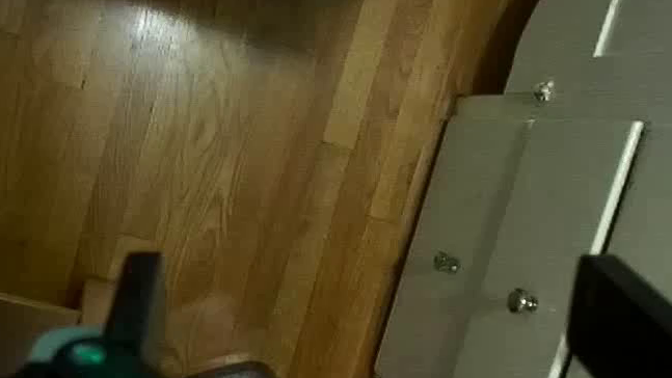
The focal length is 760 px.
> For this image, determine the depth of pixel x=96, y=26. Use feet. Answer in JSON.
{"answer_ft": 3.8}
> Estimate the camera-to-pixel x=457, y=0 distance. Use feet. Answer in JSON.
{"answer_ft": 4.3}
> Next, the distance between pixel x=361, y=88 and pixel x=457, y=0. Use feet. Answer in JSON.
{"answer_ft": 0.7}
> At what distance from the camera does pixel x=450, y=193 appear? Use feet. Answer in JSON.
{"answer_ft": 4.1}
